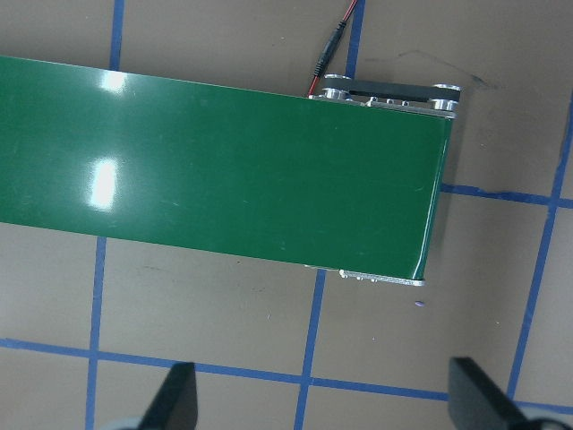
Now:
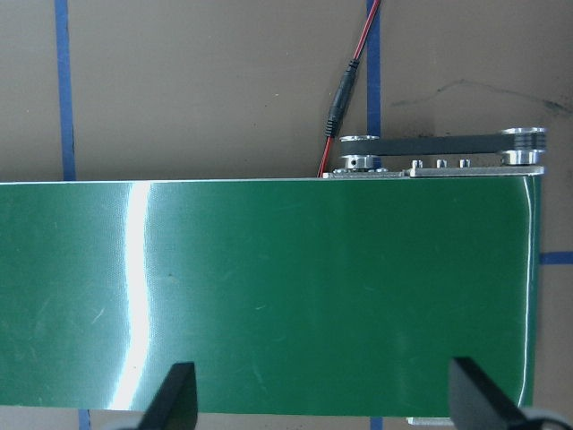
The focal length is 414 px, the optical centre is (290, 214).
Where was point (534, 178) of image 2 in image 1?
[448, 120]
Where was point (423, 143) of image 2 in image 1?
[381, 86]
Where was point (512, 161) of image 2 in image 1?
[436, 107]
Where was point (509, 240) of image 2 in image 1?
[426, 160]
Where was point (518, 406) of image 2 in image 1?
[414, 272]
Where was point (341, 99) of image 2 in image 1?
[329, 49]
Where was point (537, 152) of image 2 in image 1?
[453, 103]
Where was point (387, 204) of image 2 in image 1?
[349, 123]
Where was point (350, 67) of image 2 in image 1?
[339, 26]
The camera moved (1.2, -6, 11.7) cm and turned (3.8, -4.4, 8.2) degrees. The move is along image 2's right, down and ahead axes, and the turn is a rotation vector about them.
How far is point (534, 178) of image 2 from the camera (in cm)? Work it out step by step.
Match in image 1: (448, 120)
Lens distortion: small
Without the rotation = (448, 120) rotated by (-3.8, 4.4, -8.2) degrees = (469, 122)
Shift in x = 469 - 534 = -65 px
Pixels from centre = 469 - 290 = 179 px
Depth = (focal length × move right - pixels from centre × move ahead) / shift = (414 × 1.2 - 179 × 11.7) / (-65) = (496.8 - 2094.3) / (-65) = -1597.5 / (-65) = 24.6 cm
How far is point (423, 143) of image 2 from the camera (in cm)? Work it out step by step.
Match in image 1: (381, 86)
Lens distortion: small
Without the rotation = (381, 86) rotated by (-3.8, 4.4, -8.2) degrees = (395, 100)
Shift in y = 100 - 143 = -43 px
Pixels from centre = 100 - 214 = -114 px
Depth = (focal length × move down - pixels from centre × move ahead) / shift = (414 × (-6) - (-114) × 11.7) / (-43) = (-2484 - (-1333.8)) / (-43) = -1150.2 / (-43) = 26.7 cm
